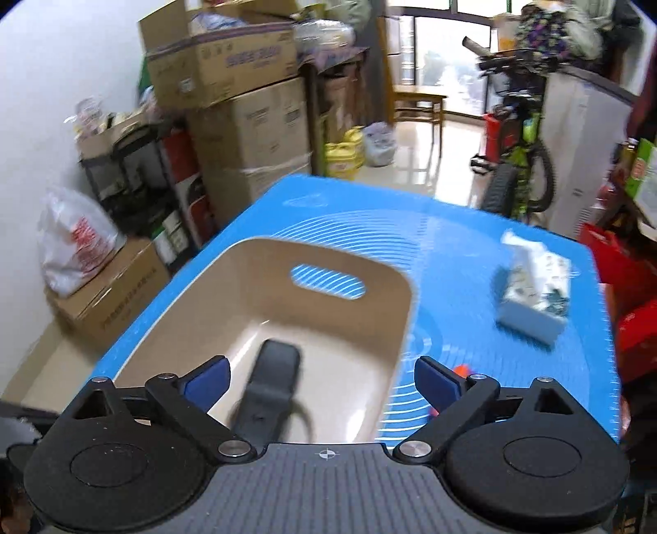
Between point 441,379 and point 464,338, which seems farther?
point 464,338

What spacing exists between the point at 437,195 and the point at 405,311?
1.456m

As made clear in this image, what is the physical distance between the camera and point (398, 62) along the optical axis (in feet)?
6.746

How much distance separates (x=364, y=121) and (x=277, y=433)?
1979 millimetres

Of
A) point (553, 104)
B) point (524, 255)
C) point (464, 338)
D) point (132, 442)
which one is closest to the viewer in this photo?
point (132, 442)

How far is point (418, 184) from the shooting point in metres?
1.619

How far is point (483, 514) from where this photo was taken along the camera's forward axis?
0.037 metres

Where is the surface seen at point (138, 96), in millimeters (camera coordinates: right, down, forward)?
(-874, -895, 1010)

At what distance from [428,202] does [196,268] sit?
0.447 metres

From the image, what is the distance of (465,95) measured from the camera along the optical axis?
2399 mm

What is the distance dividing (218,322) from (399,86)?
208.7cm

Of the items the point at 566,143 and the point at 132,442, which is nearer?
the point at 132,442

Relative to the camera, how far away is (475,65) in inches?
83.55

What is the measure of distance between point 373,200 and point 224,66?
62.9 cm

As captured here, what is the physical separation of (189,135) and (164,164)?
144mm

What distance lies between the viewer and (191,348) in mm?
292

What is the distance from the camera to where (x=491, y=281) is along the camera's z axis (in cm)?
41.3

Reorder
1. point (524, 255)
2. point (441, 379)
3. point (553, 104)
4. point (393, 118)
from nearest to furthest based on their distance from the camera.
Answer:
1. point (441, 379)
2. point (524, 255)
3. point (553, 104)
4. point (393, 118)

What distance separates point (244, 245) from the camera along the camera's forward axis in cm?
32.2

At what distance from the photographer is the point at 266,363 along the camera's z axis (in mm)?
304

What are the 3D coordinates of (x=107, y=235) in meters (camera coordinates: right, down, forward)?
(-0.785, -0.196, 0.881)

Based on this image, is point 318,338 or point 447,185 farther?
point 447,185

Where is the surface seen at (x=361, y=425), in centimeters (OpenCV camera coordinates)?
(3.5, 13.6, 28.7)
